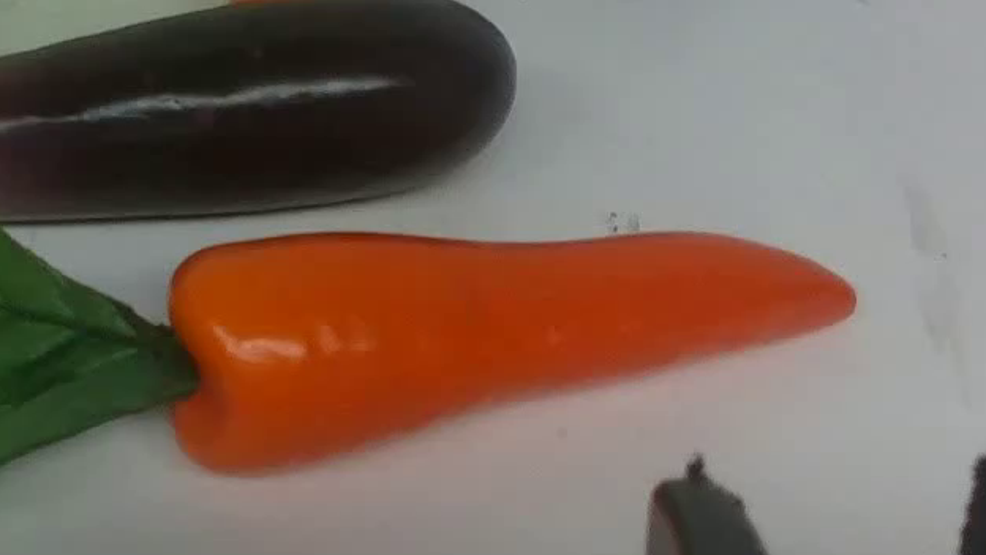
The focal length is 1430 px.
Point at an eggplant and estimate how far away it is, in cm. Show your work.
Position in the image: (282, 103)
Edges: (107, 32), (128, 219)
Size in pixels = √((128 − 107)² + (219 − 32)²) = 188 px
Real size ≈ 3.9 cm
Distance = focal length × real size / size in pixels = 1430 × 3.9 / 188 = 29.7 cm
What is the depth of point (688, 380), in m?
0.287
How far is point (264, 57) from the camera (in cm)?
29.4
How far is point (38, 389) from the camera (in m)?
0.238
